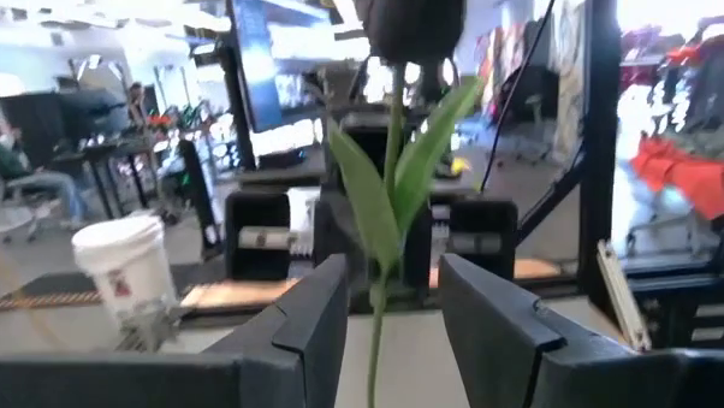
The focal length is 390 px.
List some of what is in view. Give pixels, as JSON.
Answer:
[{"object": "tulip", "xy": [395, 170]}]

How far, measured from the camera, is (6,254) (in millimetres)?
3921

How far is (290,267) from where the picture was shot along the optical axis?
252mm

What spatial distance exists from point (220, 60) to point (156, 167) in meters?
3.512

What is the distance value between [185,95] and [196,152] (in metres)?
2.316

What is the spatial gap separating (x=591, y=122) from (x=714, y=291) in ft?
1.094

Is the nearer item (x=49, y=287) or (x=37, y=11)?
(x=49, y=287)

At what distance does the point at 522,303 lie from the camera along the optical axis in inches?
2.87

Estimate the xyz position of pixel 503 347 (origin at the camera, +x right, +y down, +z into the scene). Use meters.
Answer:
(0.026, 0.027, 0.072)

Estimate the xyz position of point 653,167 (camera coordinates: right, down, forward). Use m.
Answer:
(1.719, -0.212, 2.278)

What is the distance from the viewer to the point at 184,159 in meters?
3.166

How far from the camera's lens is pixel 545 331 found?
2.49 inches

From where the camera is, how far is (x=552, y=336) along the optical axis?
2.42 inches

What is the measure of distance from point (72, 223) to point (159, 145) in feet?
3.951

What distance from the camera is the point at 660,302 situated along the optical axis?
590mm

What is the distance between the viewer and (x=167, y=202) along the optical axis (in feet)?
14.118

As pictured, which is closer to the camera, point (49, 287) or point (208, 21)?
point (49, 287)

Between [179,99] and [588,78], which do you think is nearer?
[588,78]
